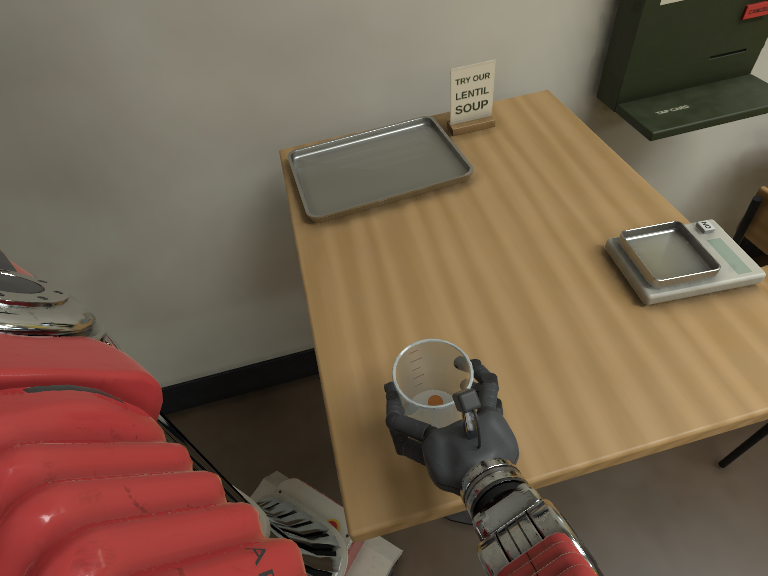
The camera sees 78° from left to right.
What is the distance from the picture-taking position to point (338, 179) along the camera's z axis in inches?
38.69

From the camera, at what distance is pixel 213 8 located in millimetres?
941

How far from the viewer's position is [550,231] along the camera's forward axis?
0.82 m

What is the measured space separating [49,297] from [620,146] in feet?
5.13

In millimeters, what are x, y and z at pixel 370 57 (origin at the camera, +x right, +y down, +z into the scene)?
(-31, -523, 1082)

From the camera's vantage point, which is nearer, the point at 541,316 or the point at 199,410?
the point at 541,316

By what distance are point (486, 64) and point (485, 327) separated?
0.58 meters

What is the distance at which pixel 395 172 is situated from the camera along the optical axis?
3.211 feet

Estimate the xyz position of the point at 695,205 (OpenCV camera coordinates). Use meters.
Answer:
(1.139, -0.302, 1.745)

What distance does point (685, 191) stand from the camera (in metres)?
1.68

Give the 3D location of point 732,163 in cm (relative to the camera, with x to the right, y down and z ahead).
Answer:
(119.1, -42.5, 163.1)

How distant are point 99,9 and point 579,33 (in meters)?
1.05

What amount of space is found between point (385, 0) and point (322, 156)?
1.143 feet

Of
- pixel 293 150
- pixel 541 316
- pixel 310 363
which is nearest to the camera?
pixel 541 316

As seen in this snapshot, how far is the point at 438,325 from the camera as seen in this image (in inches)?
28.19

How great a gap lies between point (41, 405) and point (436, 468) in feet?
1.19

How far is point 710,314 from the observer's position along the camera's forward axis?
68.0 cm

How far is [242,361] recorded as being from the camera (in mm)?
1758

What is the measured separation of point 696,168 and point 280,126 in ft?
4.52

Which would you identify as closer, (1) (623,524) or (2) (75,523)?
(2) (75,523)

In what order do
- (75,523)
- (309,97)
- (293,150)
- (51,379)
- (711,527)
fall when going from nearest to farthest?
(75,523), (51,379), (293,150), (309,97), (711,527)

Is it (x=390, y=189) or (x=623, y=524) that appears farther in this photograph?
(x=623, y=524)

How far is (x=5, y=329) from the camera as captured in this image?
0.21m
